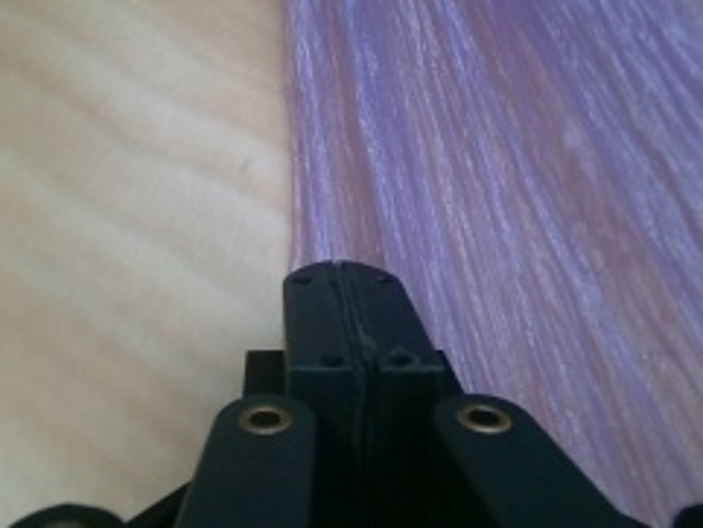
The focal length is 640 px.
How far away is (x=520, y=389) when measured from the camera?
101 mm

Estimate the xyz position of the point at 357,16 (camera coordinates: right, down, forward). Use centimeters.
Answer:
(0.1, -5.8, 14.9)

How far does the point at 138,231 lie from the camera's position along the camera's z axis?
118mm

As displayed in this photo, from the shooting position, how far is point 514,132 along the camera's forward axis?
5.49 inches

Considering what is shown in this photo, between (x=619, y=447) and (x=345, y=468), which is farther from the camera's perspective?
(x=619, y=447)

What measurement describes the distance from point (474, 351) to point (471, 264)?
0.018m

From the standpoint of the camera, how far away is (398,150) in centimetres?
12.6

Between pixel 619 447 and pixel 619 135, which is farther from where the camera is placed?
pixel 619 135

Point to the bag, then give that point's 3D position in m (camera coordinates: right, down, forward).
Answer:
[599, 164], at (0.052, -0.021, 0.141)

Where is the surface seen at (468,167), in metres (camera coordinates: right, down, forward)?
(0.023, -0.019, 0.130)

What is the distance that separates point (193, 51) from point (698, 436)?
0.398ft

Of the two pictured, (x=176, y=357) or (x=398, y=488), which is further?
(x=176, y=357)

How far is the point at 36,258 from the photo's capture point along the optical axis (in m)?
0.111

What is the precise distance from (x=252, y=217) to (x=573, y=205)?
0.064 m

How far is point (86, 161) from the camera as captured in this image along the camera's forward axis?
0.397 ft

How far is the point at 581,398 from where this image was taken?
4.08 inches

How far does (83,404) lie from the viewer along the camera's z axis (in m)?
0.102

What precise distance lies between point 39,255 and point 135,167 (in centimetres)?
2.6
